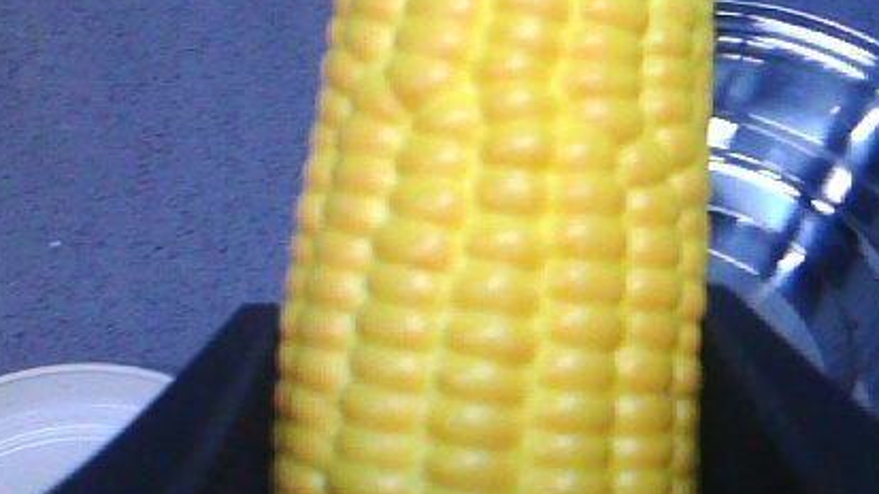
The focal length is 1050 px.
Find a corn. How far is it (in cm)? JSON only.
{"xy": [488, 399], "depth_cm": 9.1}
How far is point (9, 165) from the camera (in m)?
0.53
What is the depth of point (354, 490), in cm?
7.8
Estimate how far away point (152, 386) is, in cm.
44.0
